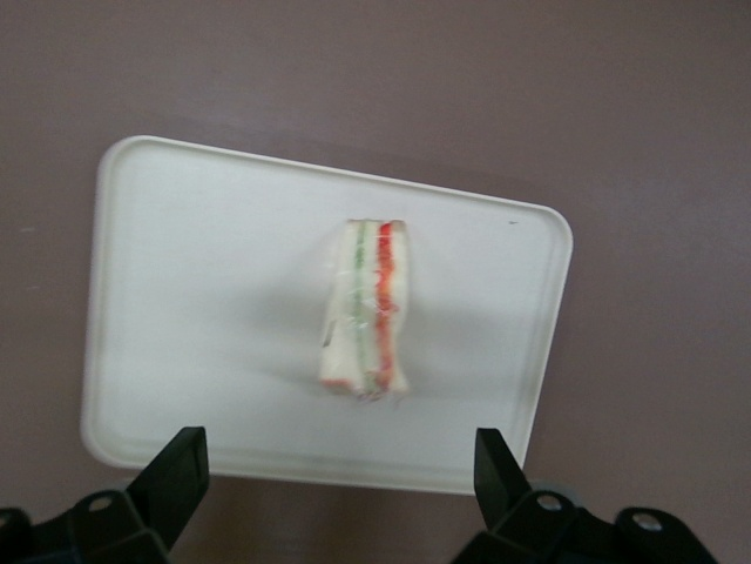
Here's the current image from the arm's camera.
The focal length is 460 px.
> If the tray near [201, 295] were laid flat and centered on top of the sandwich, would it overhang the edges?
Yes.
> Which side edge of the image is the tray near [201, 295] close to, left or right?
Left.
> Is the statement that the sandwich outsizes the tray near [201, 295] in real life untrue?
Yes.
